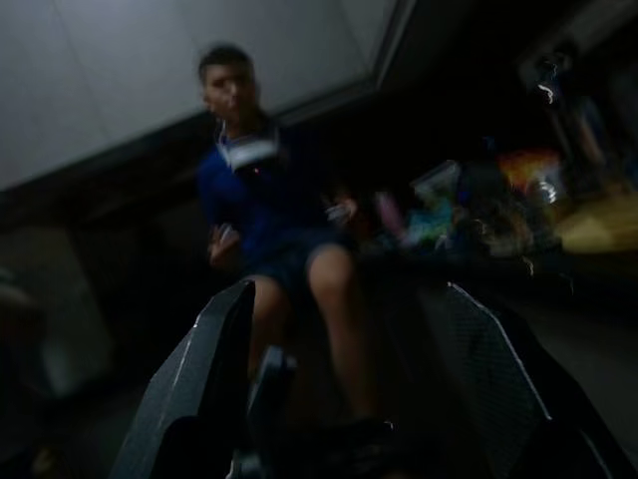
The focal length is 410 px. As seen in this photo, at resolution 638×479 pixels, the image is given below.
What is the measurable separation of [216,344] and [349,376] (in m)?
0.877

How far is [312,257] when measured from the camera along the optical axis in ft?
3.290

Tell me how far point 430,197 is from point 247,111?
1.743ft

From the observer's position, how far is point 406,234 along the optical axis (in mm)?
1185

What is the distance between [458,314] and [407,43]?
3.389 feet

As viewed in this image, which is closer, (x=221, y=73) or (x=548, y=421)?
(x=548, y=421)

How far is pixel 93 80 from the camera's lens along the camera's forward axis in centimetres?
107.7

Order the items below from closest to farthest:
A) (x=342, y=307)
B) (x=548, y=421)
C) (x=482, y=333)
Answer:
(x=548, y=421) → (x=482, y=333) → (x=342, y=307)

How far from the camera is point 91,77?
1076mm

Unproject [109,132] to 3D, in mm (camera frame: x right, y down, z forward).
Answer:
(-564, -275, 1079)

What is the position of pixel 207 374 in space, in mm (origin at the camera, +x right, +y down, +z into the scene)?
(-20, 25, 72)

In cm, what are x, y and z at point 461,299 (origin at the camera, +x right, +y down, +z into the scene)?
(3.7, 1.7, 10.4)

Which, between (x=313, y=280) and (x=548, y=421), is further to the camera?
(x=313, y=280)

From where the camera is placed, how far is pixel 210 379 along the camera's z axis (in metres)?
0.072

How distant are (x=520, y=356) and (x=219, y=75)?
1.024 metres

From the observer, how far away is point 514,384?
7.6 centimetres

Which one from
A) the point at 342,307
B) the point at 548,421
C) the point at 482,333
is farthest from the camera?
the point at 342,307

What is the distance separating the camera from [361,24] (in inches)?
44.59

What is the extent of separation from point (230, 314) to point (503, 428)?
61mm

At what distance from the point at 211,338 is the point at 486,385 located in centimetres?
6.1

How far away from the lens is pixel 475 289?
0.099 metres

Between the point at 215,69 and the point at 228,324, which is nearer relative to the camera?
the point at 228,324

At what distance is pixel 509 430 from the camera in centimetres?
7.9
